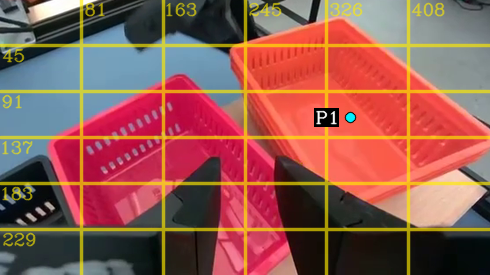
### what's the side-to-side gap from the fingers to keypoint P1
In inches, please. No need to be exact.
Right by 4 inches.

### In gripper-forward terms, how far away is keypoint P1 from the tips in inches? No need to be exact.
Around 6 inches.

